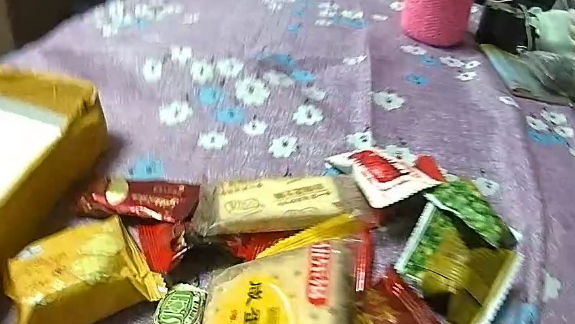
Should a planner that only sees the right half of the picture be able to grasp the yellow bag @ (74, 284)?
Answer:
No
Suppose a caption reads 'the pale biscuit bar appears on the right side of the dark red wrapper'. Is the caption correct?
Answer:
Yes
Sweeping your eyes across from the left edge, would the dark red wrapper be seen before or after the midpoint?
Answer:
Before
